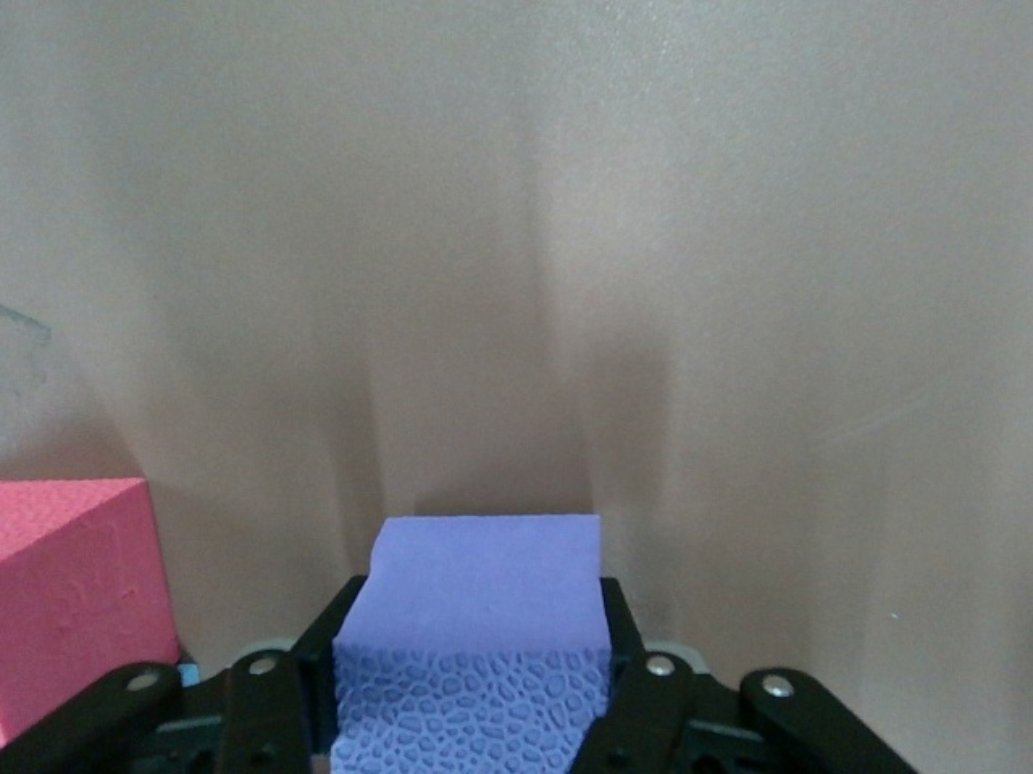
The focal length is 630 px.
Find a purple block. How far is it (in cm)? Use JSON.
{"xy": [472, 645], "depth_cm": 12.2}
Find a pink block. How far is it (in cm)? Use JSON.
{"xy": [84, 589], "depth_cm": 15.7}
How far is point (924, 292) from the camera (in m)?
0.16
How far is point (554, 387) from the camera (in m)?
0.17
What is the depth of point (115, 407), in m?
0.18
